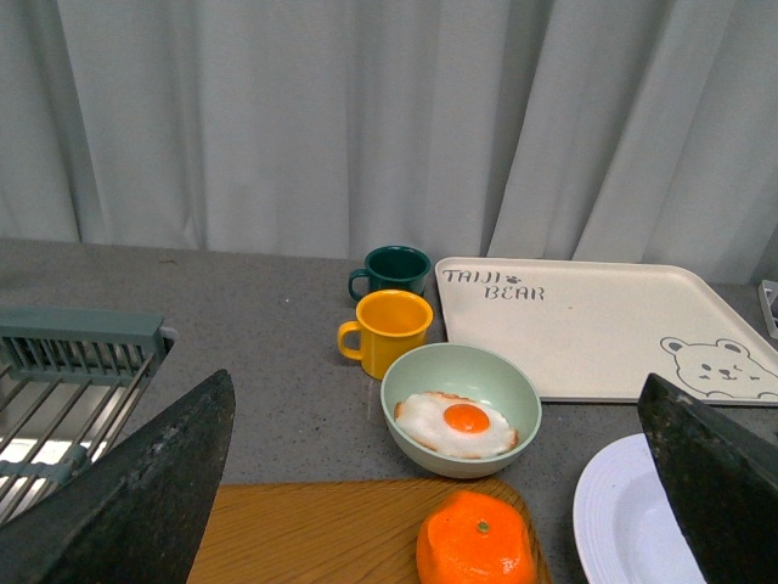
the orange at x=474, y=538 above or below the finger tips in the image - below
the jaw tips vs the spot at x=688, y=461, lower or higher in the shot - higher
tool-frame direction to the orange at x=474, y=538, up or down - down
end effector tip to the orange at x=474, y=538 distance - 23.1 cm
